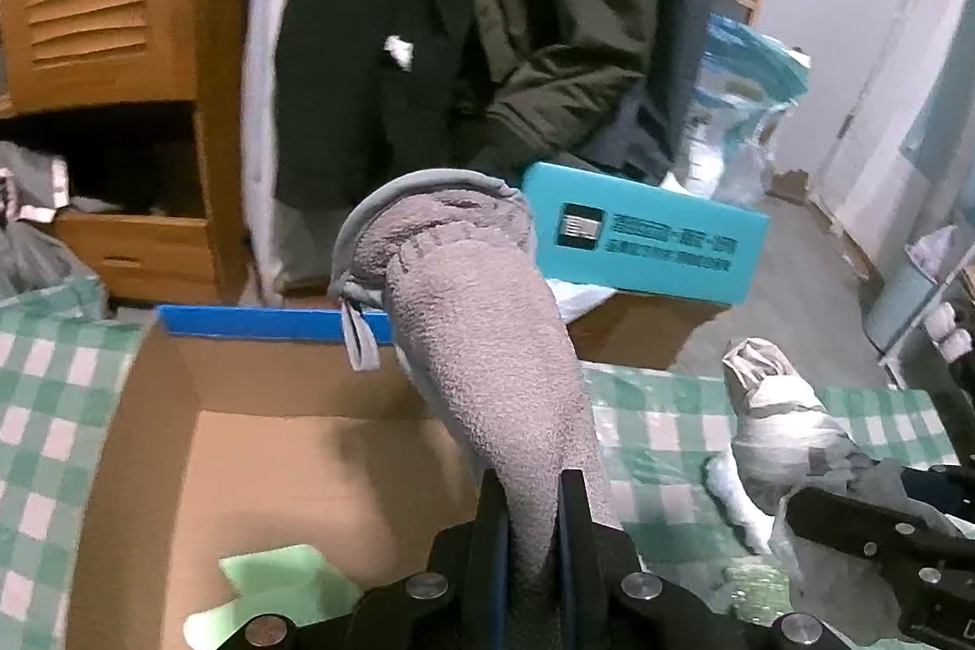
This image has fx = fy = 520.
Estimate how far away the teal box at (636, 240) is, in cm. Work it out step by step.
Actual size ≈ 13.2 cm
Edges: (627, 290), (648, 185)
Size in the image = √((648 − 627)² + (290 − 185)²) = 107 px
Distance from the camera = focal length × actual size ÷ size in the image = 520 × 13.2 ÷ 107 = 64.1 cm
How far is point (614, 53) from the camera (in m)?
0.474
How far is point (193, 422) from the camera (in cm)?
33.6
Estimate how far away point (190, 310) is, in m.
0.279
